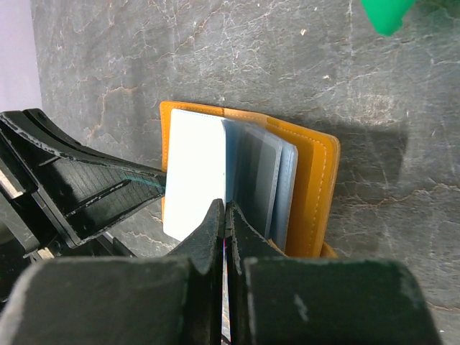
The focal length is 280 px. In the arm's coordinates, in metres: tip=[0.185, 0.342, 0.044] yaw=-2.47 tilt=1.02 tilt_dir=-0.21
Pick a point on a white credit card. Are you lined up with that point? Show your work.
White credit card: at (195, 180)
Going straight down, the gripper lands at: (263, 196)
Offset right in the picture ≈ -0.044 m
Offset up in the picture ≈ 0.007 m
Picture right, in the arm's axes = (cos(yaw), sin(yaw)) = (cos(-2.47), sin(-2.47)) = (-0.783, -0.622)
Picture up, in the arm's axes = (-sin(yaw), cos(yaw)) = (0.622, -0.783)
Move = offset right × picture right + offset up × picture up = -0.044 × (-0.783, -0.622) + 0.007 × (0.622, -0.783) = (0.039, 0.022) m
New position = tip + move = (0.185, 0.342) + (0.039, 0.022) = (0.224, 0.364) m
Length of the move = √(0.039² + 0.022²) = 0.045 m
Lined up (within 0.02 m)? 0.045 ≥ 0.02, so no
